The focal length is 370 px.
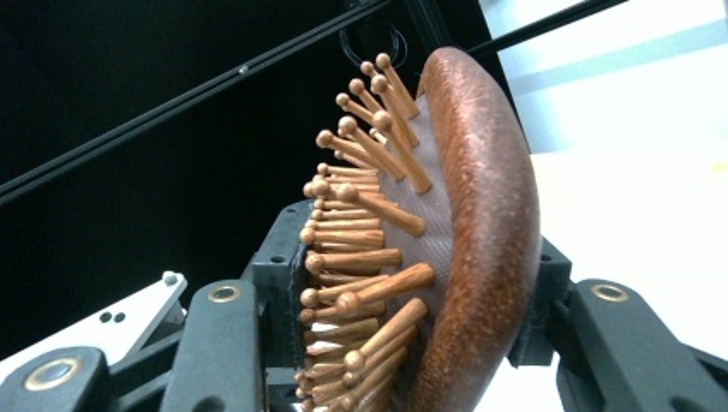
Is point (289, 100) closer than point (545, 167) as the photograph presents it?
No

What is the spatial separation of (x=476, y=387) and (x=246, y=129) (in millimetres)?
1252

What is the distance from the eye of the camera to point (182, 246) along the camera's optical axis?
116.0 centimetres

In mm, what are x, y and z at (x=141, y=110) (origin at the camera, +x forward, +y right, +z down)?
(1067, -636, -273)

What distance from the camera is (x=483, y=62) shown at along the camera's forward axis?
1367 mm

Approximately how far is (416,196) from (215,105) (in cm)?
121.0

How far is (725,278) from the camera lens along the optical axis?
250 mm

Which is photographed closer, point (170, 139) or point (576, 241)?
point (576, 241)

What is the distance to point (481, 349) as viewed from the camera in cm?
6.1

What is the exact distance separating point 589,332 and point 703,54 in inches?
58.02

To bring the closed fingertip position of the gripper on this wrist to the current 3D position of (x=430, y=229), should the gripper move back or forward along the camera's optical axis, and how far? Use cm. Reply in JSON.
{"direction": "back", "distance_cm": 3.5}

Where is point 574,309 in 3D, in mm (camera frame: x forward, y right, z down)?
(76, 43, 21)

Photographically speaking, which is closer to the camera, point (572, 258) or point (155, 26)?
point (572, 258)

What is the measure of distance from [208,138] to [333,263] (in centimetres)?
119.5

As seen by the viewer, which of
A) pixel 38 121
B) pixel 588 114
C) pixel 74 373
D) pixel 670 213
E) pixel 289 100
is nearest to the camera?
pixel 74 373

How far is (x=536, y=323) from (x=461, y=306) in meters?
0.035

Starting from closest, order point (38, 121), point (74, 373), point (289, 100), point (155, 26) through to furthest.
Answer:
point (74, 373) → point (38, 121) → point (155, 26) → point (289, 100)

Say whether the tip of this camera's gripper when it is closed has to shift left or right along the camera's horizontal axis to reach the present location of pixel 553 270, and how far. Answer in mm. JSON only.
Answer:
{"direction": "right", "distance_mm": 33}

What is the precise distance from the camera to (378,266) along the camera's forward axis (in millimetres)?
86

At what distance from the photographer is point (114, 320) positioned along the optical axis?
0.502 ft

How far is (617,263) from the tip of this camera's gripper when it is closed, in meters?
0.282

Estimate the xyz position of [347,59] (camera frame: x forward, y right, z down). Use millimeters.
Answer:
(1384, -57, -545)

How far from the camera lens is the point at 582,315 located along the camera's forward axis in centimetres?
7.2

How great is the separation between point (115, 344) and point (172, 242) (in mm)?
1116

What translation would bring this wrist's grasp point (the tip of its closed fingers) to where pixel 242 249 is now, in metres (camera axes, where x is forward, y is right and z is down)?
(1.134, -0.410, 0.141)

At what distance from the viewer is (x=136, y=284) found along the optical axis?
1115 millimetres

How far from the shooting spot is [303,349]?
3.35 inches
